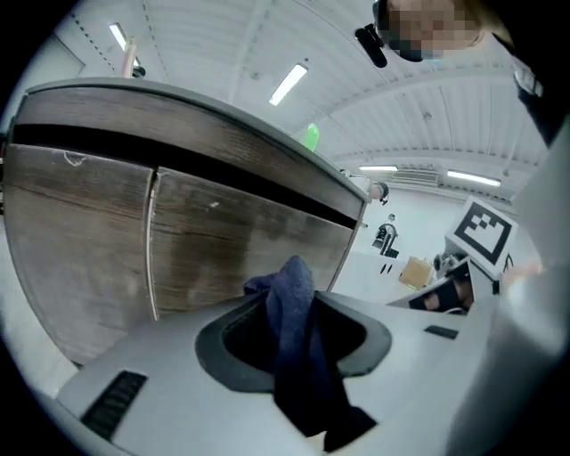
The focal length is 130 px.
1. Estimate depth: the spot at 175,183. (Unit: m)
0.121 metres
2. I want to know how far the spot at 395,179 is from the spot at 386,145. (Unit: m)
1.353 metres
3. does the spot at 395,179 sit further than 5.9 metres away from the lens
no
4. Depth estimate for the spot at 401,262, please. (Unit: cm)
129.0 centimetres
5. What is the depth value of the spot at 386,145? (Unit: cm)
253.9 centimetres
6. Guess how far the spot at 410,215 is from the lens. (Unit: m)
3.077 metres
